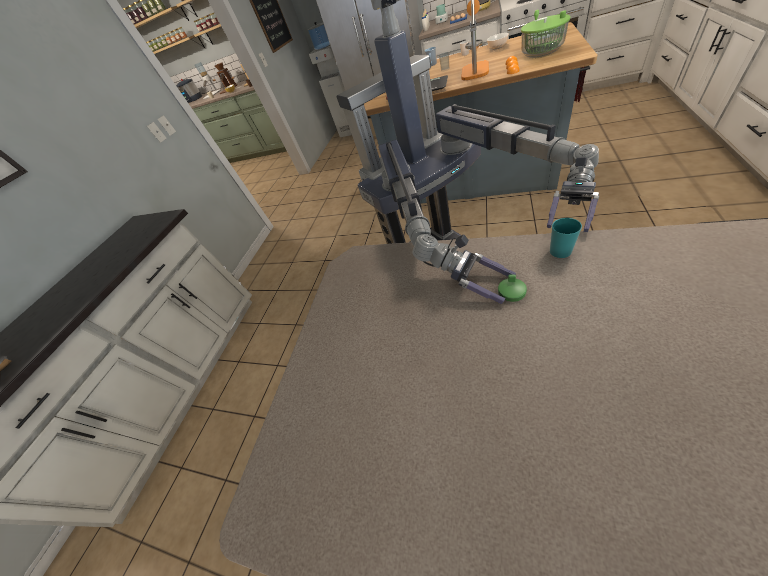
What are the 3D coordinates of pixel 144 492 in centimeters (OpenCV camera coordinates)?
(-136.9, 116.9, 165.6)

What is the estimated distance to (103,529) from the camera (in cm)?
158.5

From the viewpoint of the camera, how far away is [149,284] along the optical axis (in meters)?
1.632

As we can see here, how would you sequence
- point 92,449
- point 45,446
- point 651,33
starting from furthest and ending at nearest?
point 651,33, point 92,449, point 45,446

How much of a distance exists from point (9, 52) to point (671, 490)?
291.9cm

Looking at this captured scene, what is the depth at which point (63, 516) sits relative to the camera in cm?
129.2

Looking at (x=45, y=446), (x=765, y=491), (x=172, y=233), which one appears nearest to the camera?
(x=765, y=491)

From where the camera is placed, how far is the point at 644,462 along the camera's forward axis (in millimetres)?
489

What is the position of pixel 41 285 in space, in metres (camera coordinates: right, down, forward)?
(-1.810, -0.013, 1.530)

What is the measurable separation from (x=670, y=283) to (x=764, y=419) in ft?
0.977

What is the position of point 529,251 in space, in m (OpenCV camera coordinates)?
(0.422, -0.106, 0.841)

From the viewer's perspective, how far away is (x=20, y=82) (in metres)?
1.469

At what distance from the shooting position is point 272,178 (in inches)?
159.75

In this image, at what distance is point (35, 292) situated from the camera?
1.510 metres

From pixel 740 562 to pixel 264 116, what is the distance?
5.163m

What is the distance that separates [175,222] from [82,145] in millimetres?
691

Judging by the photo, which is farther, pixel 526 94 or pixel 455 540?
pixel 526 94

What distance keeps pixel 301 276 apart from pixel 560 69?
7.332 ft

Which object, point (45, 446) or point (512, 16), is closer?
point (45, 446)

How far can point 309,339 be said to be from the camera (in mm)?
853

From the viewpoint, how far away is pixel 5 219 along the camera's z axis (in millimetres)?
1418

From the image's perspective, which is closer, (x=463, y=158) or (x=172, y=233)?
(x=463, y=158)

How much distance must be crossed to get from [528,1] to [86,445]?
467.4 cm
